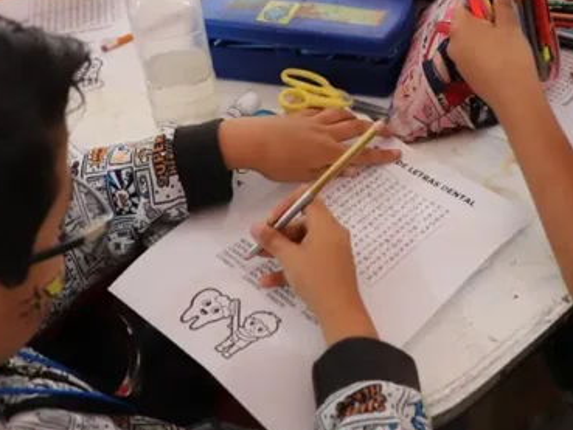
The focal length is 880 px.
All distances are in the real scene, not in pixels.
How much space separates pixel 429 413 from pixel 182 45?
0.53 m

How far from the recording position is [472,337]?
750 mm

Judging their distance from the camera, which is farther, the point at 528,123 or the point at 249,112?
the point at 249,112

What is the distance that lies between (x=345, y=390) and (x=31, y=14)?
759 millimetres

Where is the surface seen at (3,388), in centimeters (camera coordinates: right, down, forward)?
(-21, 13, 69)

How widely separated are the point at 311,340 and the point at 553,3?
550 mm

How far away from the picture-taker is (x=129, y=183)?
90 centimetres

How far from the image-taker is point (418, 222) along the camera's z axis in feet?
2.73

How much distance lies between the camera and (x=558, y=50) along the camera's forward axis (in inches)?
38.5

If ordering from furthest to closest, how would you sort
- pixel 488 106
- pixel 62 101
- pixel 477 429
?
pixel 477 429, pixel 488 106, pixel 62 101

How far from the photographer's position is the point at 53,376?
0.77 metres

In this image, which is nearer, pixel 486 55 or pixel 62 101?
pixel 62 101

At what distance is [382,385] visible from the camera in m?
0.69

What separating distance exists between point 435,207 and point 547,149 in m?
0.12

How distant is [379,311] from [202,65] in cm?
40

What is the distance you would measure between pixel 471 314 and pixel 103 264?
1.30 ft

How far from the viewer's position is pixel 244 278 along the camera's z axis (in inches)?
31.7

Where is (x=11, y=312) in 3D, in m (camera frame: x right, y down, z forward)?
(-0.19, 0.07, 0.64)

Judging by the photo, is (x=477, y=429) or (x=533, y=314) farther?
(x=477, y=429)

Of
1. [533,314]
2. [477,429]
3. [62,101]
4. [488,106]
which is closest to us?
[62,101]

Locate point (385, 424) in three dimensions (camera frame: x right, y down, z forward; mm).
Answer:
(77, 162, 680)

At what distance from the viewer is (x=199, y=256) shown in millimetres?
836

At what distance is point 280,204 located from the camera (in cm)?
85
